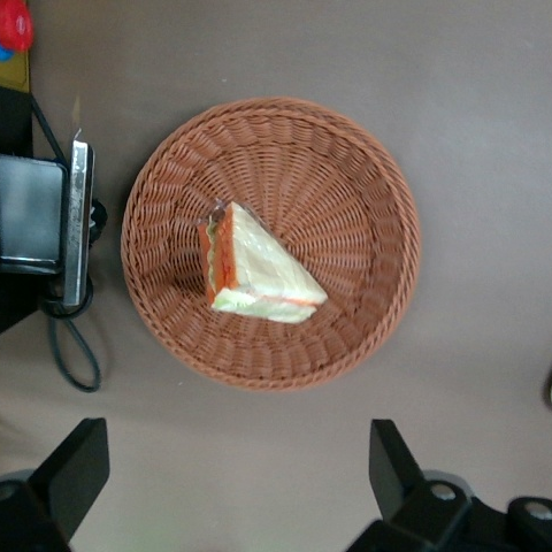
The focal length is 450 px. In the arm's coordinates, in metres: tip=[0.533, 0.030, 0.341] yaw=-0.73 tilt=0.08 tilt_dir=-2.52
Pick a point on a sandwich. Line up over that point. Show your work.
Sandwich: at (255, 270)
Spot straight below the gripper: (264, 276)
Error right in the image ≈ -0.008 m
Error up in the image ≈ 0.005 m
Image right, in the arm's axes = (cos(yaw), sin(yaw)) = (cos(-0.73), sin(-0.73)) = (0.745, -0.667)
Image up, in the arm's axes = (-sin(yaw), cos(yaw)) = (0.667, 0.745)
Move = error right × image right + error up × image up = -0.008 × (0.745, -0.667) + 0.005 × (0.667, 0.745) = (-0.003, 0.009) m
Target = tip + move = (0.533, 0.030) + (-0.003, 0.009) = (0.530, 0.039) m
Distance to move = √((-0.003)² + 0.009²) = 0.009 m
Lined up before the move (within 0.02 m)? 0.009 < 0.02, so yes
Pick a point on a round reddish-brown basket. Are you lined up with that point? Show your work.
Round reddish-brown basket: at (273, 368)
Spot straight below the gripper: (264, 276)
Error right in the image ≈ 0.004 m
Error up in the image ≈ -0.120 m
Image right, in the arm's axes = (cos(yaw), sin(yaw)) = (cos(-0.73), sin(-0.73)) = (0.745, -0.667)
Image up, in the arm's axes = (-sin(yaw), cos(yaw)) = (0.667, 0.745)
Move = error right × image right + error up × image up = 0.004 × (0.745, -0.667) + (-0.120) × (0.667, 0.745) = (-0.077, -0.092) m
Target = tip + move = (0.533, 0.030) + (-0.077, -0.092) = (0.456, -0.062) m
Distance to move = √((-0.077)² + (-0.092)²) = 0.120 m
Lined up (within 0.02 m)? 0.120 ≥ 0.02, so no
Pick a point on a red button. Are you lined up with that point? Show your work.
Red button: at (2, 23)
Spot straight below the gripper: (264, 276)
Error right in the image ≈ -0.211 m
Error up in the image ≈ 0.209 m
Image right, in the arm's axes = (cos(yaw), sin(yaw)) = (cos(-0.73), sin(-0.73)) = (0.745, -0.667)
Image up, in the arm's axes = (-sin(yaw), cos(yaw)) = (0.667, 0.745)
Move = error right × image right + error up × image up = -0.211 × (0.745, -0.667) + 0.209 × (0.667, 0.745) = (-0.018, 0.296) m
Target = tip + move = (0.533, 0.030) + (-0.018, 0.296) = (0.515, 0.326) m
Distance to move = √((-0.018)² + 0.296²) = 0.297 m
Lined up (within 0.02 m)? 0.297 ≥ 0.02, so no
